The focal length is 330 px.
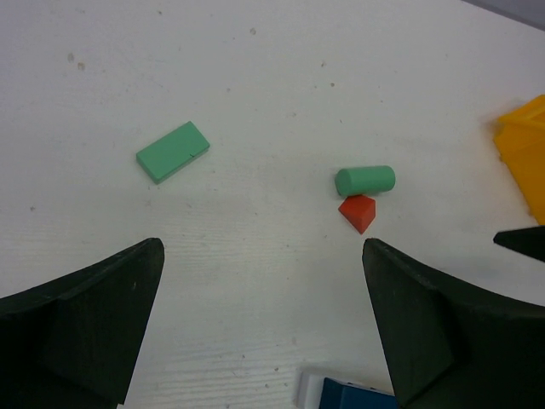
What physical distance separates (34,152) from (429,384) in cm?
30.6

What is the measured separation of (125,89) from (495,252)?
0.484m

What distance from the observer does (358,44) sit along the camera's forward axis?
1.387 ft

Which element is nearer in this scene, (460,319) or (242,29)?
(460,319)

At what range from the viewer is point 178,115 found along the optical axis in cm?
31.2

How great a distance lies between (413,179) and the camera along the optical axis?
419 mm

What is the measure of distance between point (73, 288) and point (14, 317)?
0.072 feet

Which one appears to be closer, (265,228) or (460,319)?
(460,319)

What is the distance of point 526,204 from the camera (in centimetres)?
48.7

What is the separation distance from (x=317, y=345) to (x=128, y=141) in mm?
255

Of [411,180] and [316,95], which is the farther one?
[411,180]

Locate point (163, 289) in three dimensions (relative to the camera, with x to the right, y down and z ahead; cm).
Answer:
(-9.5, 6.8, 27.3)

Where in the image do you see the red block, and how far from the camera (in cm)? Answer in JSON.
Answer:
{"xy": [358, 212], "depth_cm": 34.7}

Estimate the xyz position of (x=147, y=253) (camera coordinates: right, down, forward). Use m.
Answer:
(-0.053, 0.019, 0.133)

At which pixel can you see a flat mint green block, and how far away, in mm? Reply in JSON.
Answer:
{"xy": [173, 151], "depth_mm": 290}

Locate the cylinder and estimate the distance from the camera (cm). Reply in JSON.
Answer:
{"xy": [365, 180], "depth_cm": 34.5}

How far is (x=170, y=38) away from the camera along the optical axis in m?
0.328

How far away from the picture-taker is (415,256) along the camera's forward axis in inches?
15.51

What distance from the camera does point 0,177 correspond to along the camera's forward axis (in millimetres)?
249

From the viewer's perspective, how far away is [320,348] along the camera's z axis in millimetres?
316
